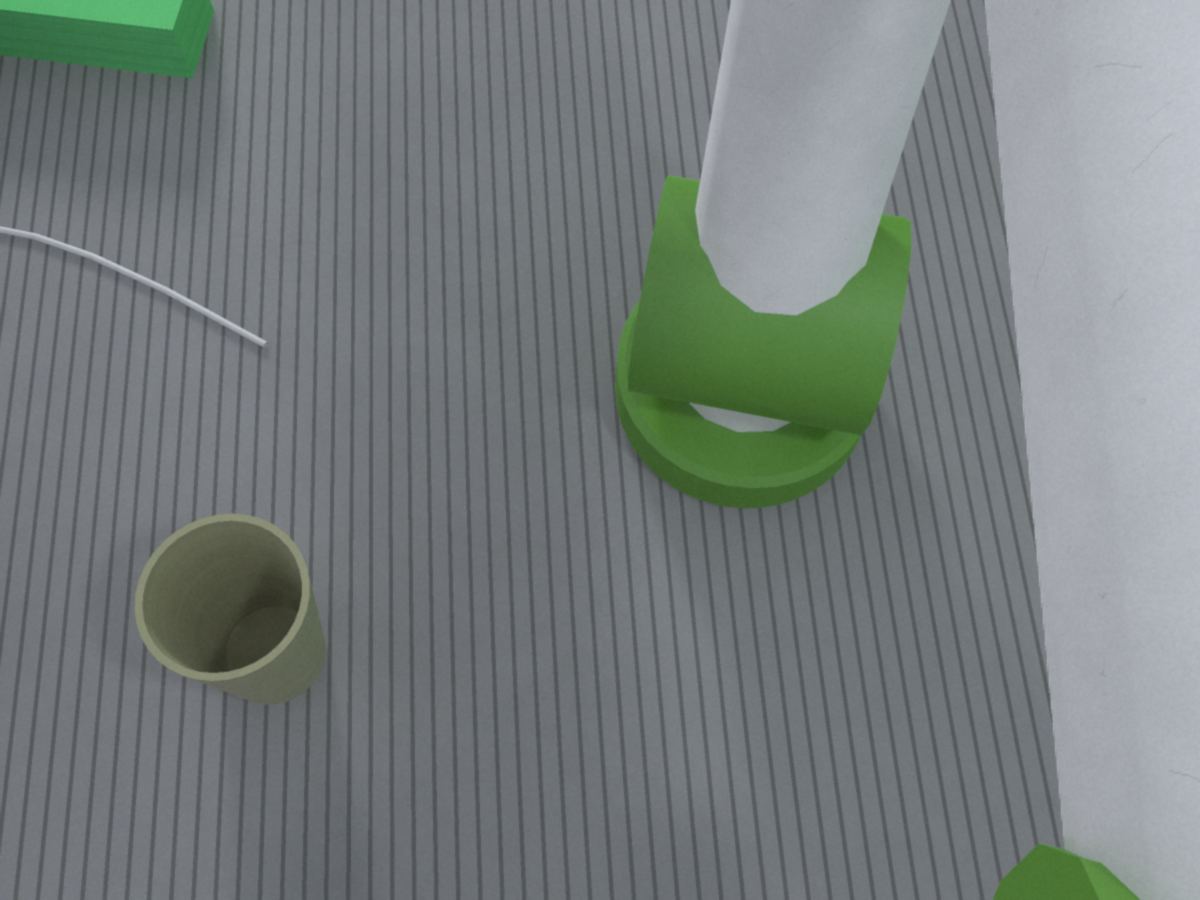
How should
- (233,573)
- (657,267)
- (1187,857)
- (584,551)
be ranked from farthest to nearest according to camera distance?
(584,551)
(233,573)
(657,267)
(1187,857)

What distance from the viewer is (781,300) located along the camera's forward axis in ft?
1.66

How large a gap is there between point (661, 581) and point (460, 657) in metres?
0.10

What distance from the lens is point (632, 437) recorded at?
2.019 feet

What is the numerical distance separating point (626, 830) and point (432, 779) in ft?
0.29

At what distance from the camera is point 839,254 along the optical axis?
0.49m

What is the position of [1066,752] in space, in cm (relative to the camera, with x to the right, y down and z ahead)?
(8.0, 5.2, 21.9)

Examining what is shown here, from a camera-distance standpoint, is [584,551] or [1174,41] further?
[584,551]

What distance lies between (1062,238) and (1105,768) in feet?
0.29

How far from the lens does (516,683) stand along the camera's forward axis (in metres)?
0.58

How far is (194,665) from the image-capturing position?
20.66 inches

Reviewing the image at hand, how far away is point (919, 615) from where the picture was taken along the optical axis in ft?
1.96

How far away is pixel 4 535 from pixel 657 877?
0.34 m

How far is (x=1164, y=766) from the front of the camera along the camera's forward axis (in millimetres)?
195

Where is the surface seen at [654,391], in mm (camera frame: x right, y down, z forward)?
(24, -26, 554)

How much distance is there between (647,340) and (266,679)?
0.21 metres

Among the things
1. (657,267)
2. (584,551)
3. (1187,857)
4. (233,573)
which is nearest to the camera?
(1187,857)

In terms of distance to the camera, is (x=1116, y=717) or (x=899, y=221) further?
(x=899, y=221)

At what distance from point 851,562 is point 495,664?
17.6cm

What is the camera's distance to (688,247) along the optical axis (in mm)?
514

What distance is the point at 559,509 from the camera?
615 millimetres

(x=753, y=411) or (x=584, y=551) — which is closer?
(x=753, y=411)

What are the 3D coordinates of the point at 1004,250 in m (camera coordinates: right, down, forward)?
(0.216, -0.106, 0.678)
